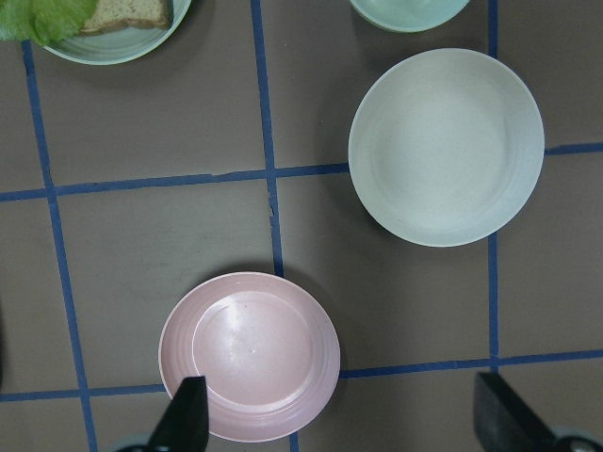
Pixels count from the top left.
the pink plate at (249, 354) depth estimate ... 51.2 cm
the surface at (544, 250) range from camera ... 49.5 cm
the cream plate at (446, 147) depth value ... 47.1 cm
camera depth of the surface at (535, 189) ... 48.4 cm
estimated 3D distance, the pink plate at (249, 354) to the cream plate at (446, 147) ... 32.3 cm
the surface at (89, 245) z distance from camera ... 49.3 cm
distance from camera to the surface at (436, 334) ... 51.1 cm
